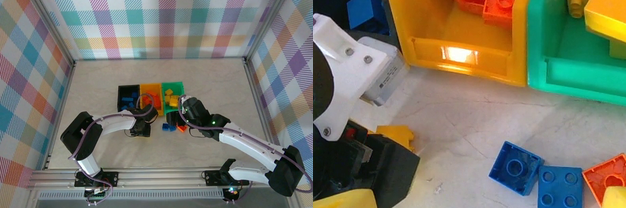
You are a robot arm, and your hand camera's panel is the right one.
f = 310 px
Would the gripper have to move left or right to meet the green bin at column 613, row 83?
right
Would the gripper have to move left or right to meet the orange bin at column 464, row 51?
left
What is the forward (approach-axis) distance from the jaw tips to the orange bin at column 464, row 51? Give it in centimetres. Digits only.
17.5
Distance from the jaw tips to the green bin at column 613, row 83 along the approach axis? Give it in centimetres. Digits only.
12.5
